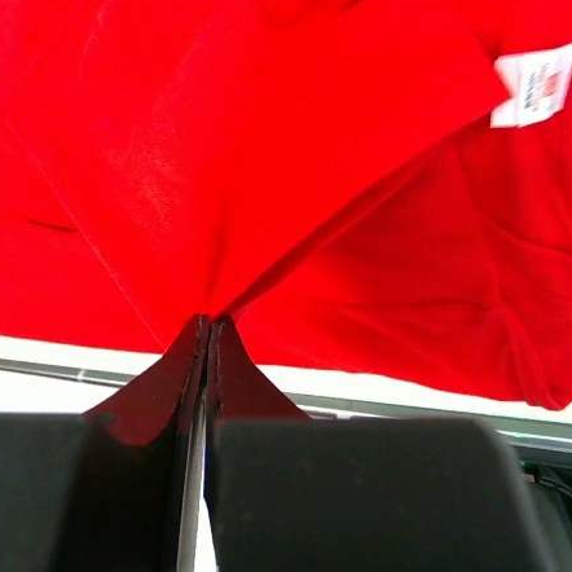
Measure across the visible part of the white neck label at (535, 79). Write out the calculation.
Real size ≈ 2.6 cm
Edge pixels: (530, 52), (544, 120)
Size in the image = √((544 − 530)² + (120 − 52)²) = 69 px
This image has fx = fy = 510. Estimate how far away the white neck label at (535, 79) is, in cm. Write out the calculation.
Distance from the camera = focal length × real size / size in the image = 510 × 2.6 / 69 = 19.2 cm
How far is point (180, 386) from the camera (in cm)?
9.0
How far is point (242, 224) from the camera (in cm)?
23.9
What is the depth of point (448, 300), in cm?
24.4
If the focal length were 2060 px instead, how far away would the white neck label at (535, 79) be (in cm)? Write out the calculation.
Distance from the camera = focal length × real size / size in the image = 2060 × 2.6 / 69 = 77.6 cm
